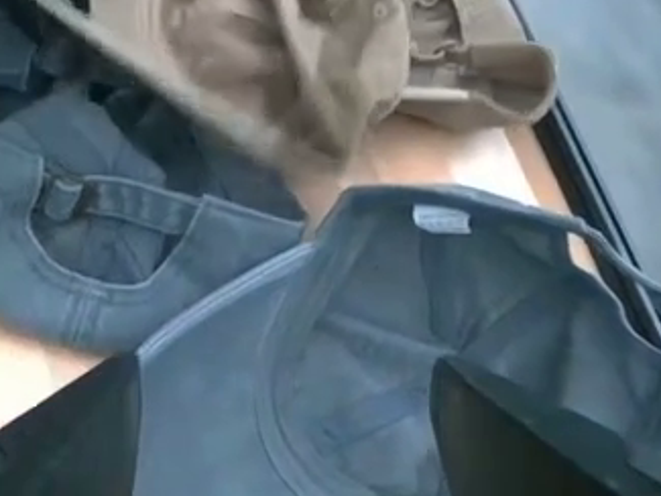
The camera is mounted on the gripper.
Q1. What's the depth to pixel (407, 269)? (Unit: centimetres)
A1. About 36.6 centimetres.

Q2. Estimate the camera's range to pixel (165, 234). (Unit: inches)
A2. About 11.0 inches.

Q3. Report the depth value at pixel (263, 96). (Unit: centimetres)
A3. About 32.6 centimetres.

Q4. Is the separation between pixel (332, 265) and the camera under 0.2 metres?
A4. Nope.

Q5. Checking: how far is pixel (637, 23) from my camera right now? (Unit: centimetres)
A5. About 278.7 centimetres.

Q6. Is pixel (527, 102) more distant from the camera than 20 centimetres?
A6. Yep.

